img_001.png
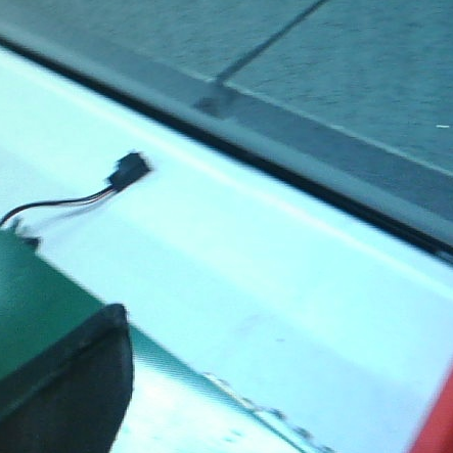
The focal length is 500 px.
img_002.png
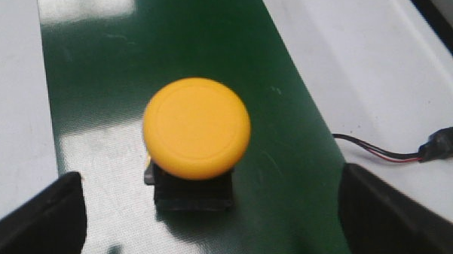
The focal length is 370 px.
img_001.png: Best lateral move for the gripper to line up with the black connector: left.
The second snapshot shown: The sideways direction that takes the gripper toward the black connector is right.
